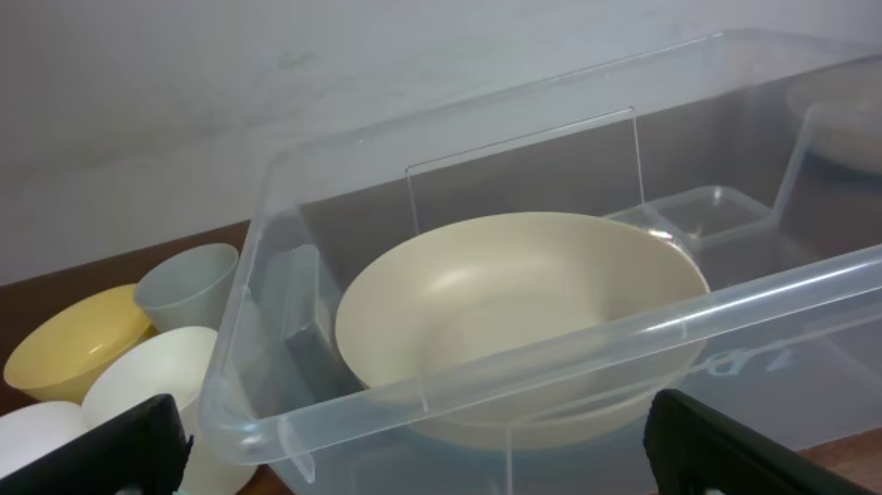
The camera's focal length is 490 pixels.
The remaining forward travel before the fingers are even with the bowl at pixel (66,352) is 253 mm.
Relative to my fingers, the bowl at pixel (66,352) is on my left.
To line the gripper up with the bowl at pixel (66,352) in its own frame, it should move 300 mm left and 187 mm down.
